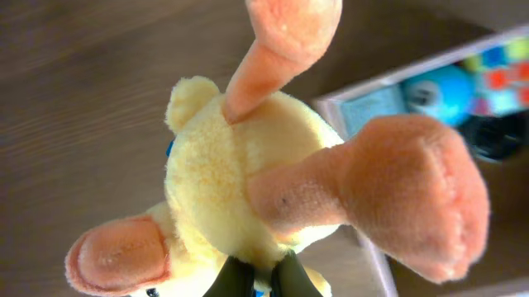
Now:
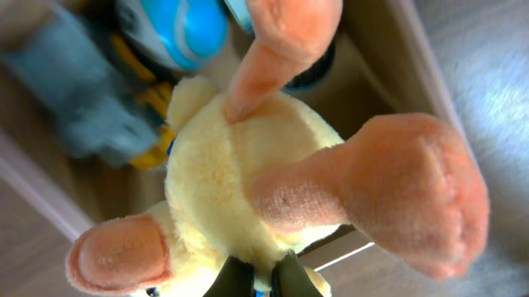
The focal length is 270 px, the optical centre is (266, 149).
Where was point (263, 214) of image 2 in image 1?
moved
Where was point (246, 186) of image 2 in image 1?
moved
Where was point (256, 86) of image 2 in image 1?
moved
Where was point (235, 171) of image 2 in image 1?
moved
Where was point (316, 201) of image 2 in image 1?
moved
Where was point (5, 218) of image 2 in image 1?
hidden
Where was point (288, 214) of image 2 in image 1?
moved
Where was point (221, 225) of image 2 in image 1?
moved
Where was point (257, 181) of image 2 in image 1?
moved
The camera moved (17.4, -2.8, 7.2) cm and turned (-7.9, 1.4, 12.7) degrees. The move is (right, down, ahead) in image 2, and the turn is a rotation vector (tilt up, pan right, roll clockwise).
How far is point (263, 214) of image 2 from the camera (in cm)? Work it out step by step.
Match in image 1: it moved, so can't triangulate
Depth ≈ 8.2 cm
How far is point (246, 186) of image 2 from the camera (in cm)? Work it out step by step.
Match in image 1: it moved, so can't triangulate
Depth ≈ 8.3 cm
